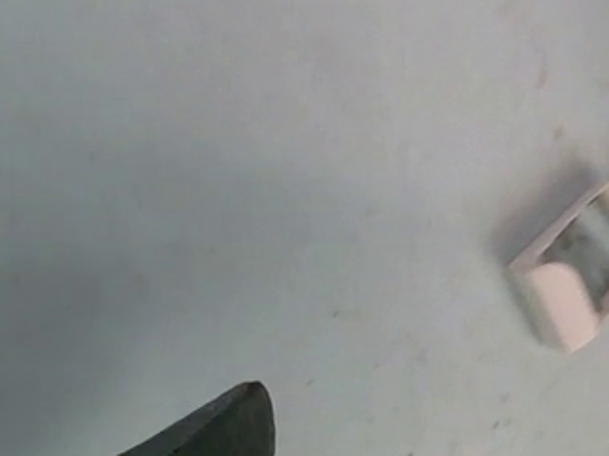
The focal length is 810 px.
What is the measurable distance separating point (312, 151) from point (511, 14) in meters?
0.098

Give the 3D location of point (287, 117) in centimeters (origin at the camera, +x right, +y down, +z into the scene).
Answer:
(-0.3, -2.6, 19.9)

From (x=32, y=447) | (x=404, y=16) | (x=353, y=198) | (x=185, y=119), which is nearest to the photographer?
(x=32, y=447)

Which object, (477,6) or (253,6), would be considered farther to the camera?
(477,6)

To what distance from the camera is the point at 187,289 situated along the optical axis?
0.176 metres

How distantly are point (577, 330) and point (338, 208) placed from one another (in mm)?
82

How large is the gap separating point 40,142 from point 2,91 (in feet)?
0.034

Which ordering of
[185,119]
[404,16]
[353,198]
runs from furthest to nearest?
[404,16] > [353,198] > [185,119]

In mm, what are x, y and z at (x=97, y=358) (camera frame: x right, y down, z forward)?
(-38, 25, 163)

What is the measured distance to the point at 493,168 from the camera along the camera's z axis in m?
0.239

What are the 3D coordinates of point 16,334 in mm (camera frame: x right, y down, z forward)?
(-50, 19, 156)

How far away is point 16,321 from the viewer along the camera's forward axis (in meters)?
0.156

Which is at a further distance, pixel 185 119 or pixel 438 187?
pixel 438 187

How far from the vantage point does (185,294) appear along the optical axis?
6.92 inches

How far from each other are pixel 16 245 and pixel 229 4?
73mm

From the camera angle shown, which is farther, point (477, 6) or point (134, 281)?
point (477, 6)

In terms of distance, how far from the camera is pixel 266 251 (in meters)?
0.189

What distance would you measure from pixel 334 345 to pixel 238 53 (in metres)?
0.070

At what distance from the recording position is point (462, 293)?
222mm

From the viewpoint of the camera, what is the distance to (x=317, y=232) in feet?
0.649

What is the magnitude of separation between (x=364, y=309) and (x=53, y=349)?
73 mm

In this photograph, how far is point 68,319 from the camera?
0.162 meters

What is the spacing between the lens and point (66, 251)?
0.538ft
